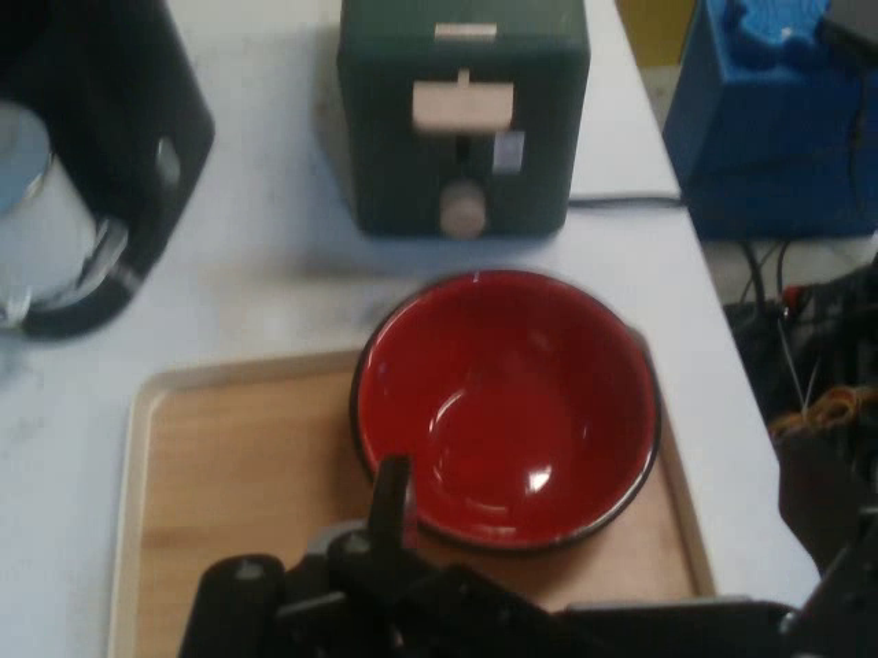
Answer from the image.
the red bowl z distance from camera (centimeters): 48
the red bowl real width (centimeters): 15
